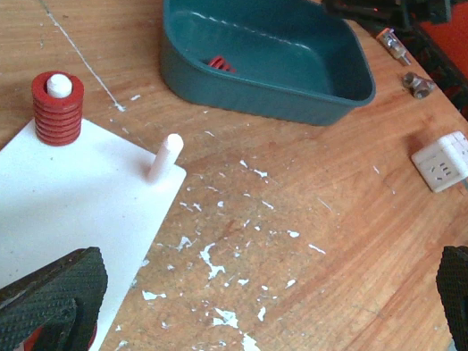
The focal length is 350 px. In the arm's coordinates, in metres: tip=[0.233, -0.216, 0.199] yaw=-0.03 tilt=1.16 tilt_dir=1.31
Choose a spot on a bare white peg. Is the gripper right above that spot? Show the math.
Bare white peg: pixel (171, 147)
Spot straight below the gripper: (143, 346)
Offset right in the image ≈ -0.019 m (measured in the arm's xy plane; from this camera angle, the point appears right of the landing spot)
Offset up in the image ≈ 0.105 m
Image right, in the arm's axes = (cos(yaw), sin(yaw)) = (cos(-0.03), sin(-0.03)) = (1.000, -0.030)
Image up, in the arm's axes = (-sin(yaw), cos(yaw)) = (0.030, 1.000)
Move = offset right × image right + offset up × image up = -0.019 × (1.000, -0.030) + 0.105 × (0.030, 1.000) = (-0.016, 0.106) m
Goal = tip + move = (0.233, -0.216) + (-0.016, 0.106) = (0.217, -0.110) m
Distance to move = √((-0.016)² + 0.106²) = 0.107 m
Lined up (within 0.02 m)? 0.107 ≥ 0.02, so no
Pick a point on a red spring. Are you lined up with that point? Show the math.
Red spring: pixel (58, 116)
Spot straight below the gripper: (143, 346)
Offset right in the image ≈ -0.091 m
Offset up in the image ≈ 0.117 m
Image right, in the arm's axes = (cos(yaw), sin(yaw)) = (cos(-0.03), sin(-0.03)) = (1.000, -0.030)
Image up, in the arm's axes = (-sin(yaw), cos(yaw)) = (0.030, 1.000)
Move = offset right × image right + offset up × image up = -0.091 × (1.000, -0.030) + 0.117 × (0.030, 1.000) = (-0.087, 0.120) m
Goal = tip + move = (0.233, -0.216) + (-0.087, 0.120) = (0.146, -0.096) m
Distance to move = √((-0.087)² + 0.120²) = 0.148 m
Lined up (within 0.02 m)? 0.148 ≥ 0.02, so no
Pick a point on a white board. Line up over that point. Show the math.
White board: pixel (50, 201)
Spot straight below the gripper: (143, 346)
Offset right in the image ≈ -0.082 m
Offset up in the image ≈ 0.079 m
Image right, in the arm's axes = (cos(yaw), sin(yaw)) = (cos(-0.03), sin(-0.03)) = (1.000, -0.030)
Image up, in the arm's axes = (-sin(yaw), cos(yaw)) = (0.030, 1.000)
Move = offset right × image right + offset up × image up = -0.082 × (1.000, -0.030) + 0.079 × (0.030, 1.000) = (-0.080, 0.081) m
Goal = tip + move = (0.233, -0.216) + (-0.080, 0.081) = (0.153, -0.135) m
Distance to move = √((-0.080)² + 0.081²) = 0.114 m
Lined up before the move (within 0.02 m)? 0.114 ≥ 0.02, so no
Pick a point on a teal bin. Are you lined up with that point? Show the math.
Teal bin: pixel (296, 56)
Spot straight below the gripper: (143, 346)
Offset right in the image ≈ 0.125 m
Offset up in the image ≈ 0.344 m
Image right, in the arm's axes = (cos(yaw), sin(yaw)) = (cos(-0.03), sin(-0.03)) = (1.000, -0.030)
Image up, in the arm's axes = (-sin(yaw), cos(yaw)) = (0.030, 1.000)
Move = offset right × image right + offset up × image up = 0.125 × (1.000, -0.030) + 0.344 × (0.030, 1.000) = (0.135, 0.340) m
Goal = tip + move = (0.233, -0.216) + (0.135, 0.340) = (0.368, 0.124) m
Distance to move = √(0.135² + 0.340²) = 0.366 m
Lined up (within 0.02 m)? 0.366 ≥ 0.02, so no
